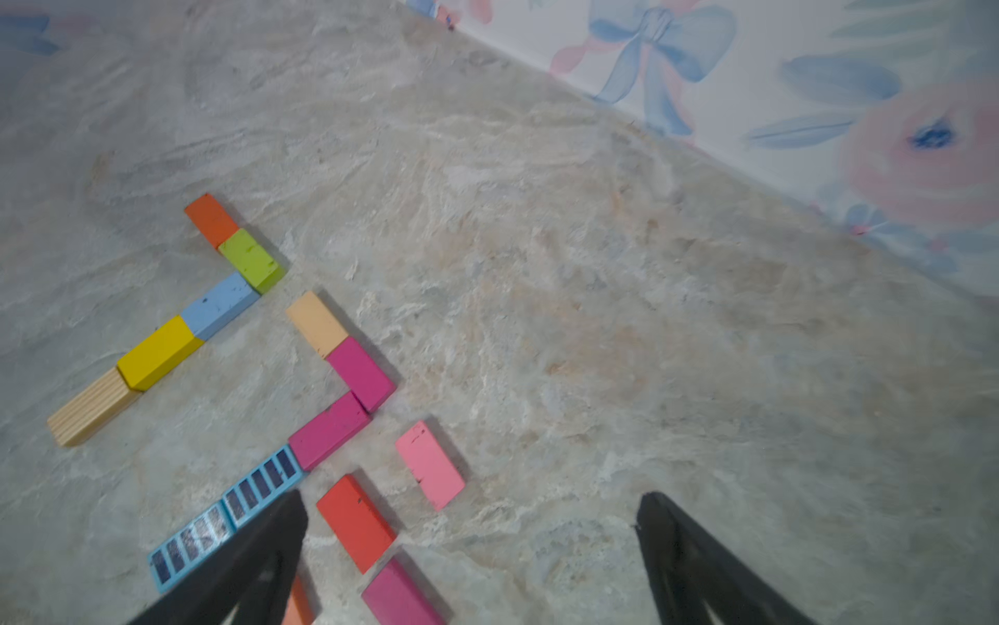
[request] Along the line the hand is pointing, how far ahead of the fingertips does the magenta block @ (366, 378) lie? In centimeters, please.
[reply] 18.6 cm along the approach axis.
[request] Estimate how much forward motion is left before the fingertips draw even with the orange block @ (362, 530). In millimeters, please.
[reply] Close to 107 mm.
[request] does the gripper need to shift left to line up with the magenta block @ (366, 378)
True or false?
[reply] true
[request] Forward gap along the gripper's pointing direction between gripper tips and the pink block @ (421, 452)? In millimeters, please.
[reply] I'd say 147 mm.
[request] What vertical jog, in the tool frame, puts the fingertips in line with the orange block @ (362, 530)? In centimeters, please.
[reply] In the tool frame, the vertical correction needed to align with the orange block @ (362, 530) is 17.1 cm down.
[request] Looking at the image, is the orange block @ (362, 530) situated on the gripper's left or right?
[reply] left
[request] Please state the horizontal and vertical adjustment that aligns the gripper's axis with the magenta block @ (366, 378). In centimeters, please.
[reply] Move the gripper 10.0 cm left and 9.7 cm down.
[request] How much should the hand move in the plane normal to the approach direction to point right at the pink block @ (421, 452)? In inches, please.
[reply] To center the pink block @ (421, 452) on the tool axis, the gripper moves 1.9 in left and 5.4 in down.
